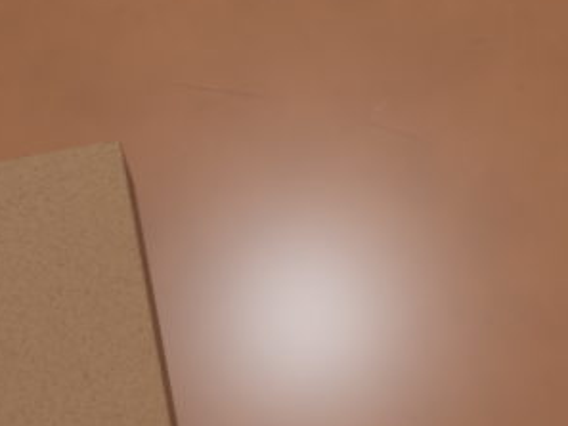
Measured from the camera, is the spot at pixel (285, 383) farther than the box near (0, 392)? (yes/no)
Yes
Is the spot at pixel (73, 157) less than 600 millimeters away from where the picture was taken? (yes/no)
Yes
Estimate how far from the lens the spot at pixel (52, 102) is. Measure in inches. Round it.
17 inches
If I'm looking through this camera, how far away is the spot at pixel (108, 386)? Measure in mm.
316 millimeters
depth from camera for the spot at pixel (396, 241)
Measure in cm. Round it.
40 centimeters
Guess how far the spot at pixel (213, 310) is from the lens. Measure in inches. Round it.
15 inches
